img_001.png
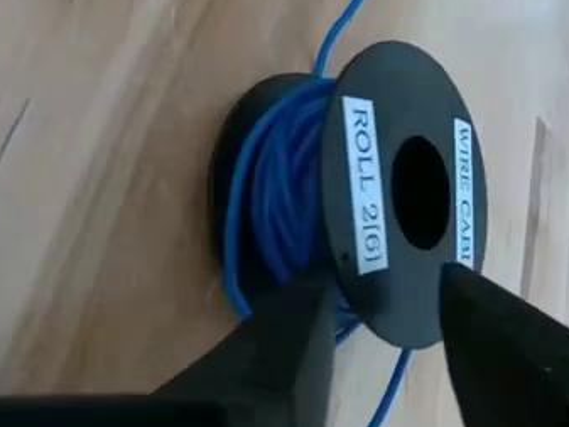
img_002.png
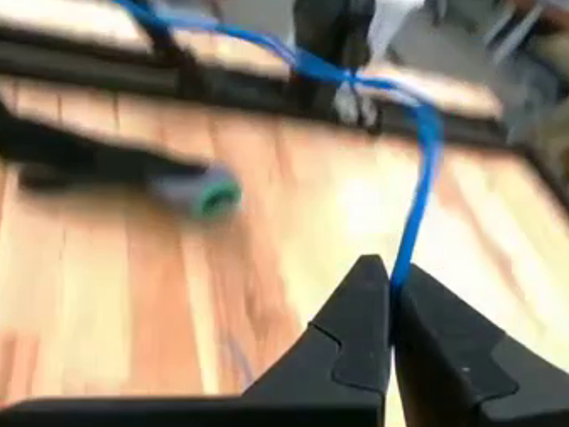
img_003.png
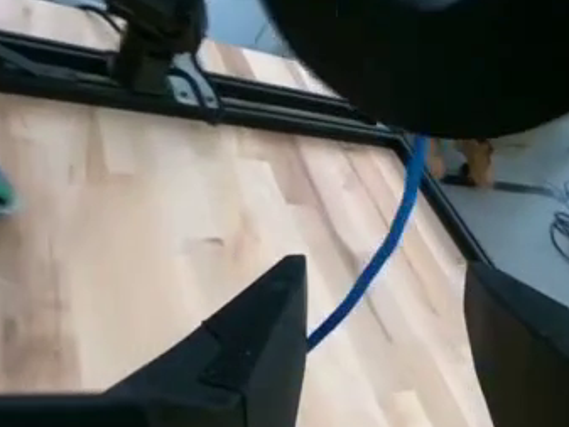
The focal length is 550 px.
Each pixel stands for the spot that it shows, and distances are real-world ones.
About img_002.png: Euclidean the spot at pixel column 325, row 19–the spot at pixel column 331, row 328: 52.0cm
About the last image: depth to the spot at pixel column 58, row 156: 49.3cm
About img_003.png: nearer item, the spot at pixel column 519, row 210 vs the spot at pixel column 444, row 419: the spot at pixel column 444, row 419
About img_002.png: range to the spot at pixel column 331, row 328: 7.5cm
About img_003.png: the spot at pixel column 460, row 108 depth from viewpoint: 8.2cm
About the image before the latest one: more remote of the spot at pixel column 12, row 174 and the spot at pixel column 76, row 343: the spot at pixel column 12, row 174
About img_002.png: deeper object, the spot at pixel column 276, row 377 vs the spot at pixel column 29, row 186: the spot at pixel column 29, row 186
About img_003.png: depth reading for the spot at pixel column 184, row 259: 47.3cm
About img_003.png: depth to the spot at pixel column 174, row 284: 45.1cm
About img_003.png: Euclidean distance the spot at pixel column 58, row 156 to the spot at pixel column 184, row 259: 14.4cm
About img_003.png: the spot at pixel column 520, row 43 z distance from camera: 7.1cm
